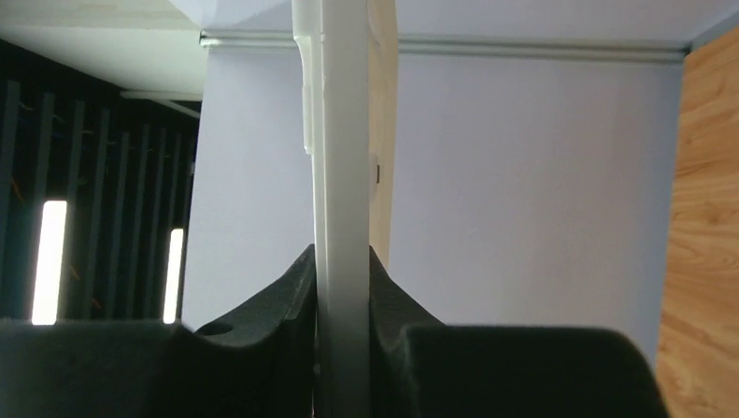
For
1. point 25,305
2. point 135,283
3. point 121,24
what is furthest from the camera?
point 135,283

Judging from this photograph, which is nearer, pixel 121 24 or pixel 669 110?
pixel 669 110

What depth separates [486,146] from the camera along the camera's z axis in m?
0.79

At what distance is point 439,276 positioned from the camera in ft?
2.65

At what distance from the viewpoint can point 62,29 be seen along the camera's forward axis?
1.17 metres

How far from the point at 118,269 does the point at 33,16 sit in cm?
120.3

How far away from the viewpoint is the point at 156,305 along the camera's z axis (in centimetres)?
218.9

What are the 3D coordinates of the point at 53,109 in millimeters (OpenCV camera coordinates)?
(-1255, -395, 1535)

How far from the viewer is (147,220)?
2.08 m

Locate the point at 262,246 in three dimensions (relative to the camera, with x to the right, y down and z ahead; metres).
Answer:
(-0.231, 0.081, 0.864)

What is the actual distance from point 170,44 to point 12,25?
1.552 feet

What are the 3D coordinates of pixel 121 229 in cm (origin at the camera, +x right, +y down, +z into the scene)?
(-122.7, 10.4, 194.2)

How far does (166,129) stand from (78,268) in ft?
2.77

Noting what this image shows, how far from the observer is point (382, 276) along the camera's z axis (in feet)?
0.36

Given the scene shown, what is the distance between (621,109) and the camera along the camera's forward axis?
0.75 m

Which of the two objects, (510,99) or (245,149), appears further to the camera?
(245,149)

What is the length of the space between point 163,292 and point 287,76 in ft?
6.10

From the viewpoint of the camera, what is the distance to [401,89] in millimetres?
816

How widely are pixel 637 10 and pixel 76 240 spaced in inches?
81.19

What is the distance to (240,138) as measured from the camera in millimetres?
869

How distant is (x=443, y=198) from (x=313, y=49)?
2.413 feet

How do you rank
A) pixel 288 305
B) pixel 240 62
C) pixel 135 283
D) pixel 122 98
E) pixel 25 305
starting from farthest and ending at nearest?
pixel 135 283 → pixel 122 98 → pixel 25 305 → pixel 240 62 → pixel 288 305

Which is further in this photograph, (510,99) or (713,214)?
(510,99)
